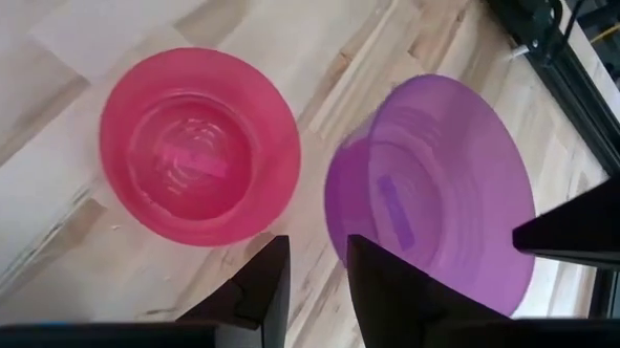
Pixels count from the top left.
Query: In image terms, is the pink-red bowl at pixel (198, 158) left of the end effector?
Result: yep
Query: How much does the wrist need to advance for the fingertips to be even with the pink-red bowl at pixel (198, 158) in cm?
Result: 13.5 cm
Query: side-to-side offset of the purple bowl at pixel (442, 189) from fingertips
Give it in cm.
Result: right 7.7 cm
